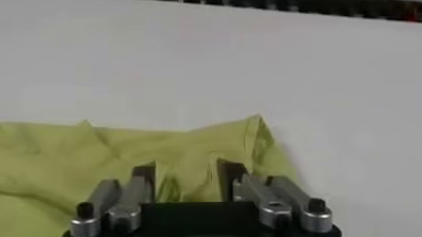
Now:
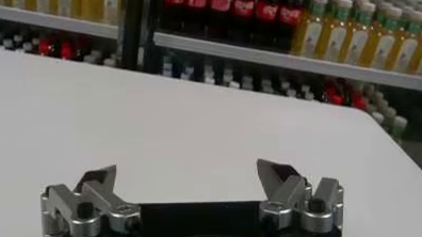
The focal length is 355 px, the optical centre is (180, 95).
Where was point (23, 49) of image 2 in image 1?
hidden
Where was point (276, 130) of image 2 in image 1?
[379, 54]
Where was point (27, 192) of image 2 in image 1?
[138, 123]
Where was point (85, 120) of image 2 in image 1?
[176, 54]
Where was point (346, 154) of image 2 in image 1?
out of view
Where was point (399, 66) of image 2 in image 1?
out of view
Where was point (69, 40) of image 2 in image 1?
out of view
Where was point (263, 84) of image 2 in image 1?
hidden
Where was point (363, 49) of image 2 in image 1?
out of view
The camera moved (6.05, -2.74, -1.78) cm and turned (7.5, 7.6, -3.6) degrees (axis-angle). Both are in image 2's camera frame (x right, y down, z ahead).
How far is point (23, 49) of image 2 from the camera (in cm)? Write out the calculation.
In image 1: hidden, so can't triangulate
Depth ≈ 119.7 cm
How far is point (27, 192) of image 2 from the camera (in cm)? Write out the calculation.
In image 1: (138, 123)
Lens distortion: small
With the camera's turn undone = (138, 123) rotated by (-7.5, -7.6, 3.6) degrees = (85, 168)
Disparity in x = 85 − 27 = 58 px
Pixels from centre = 85 − 180 = -95 px
Depth = (focal length × move right − pixels from centre × move ahead) / disparity = (355 × 6.05 − (-95) × (-1.78)) / 58 = (2147.75 − 169.1) / 58 = 1978.65 / 58 = 34.1 cm
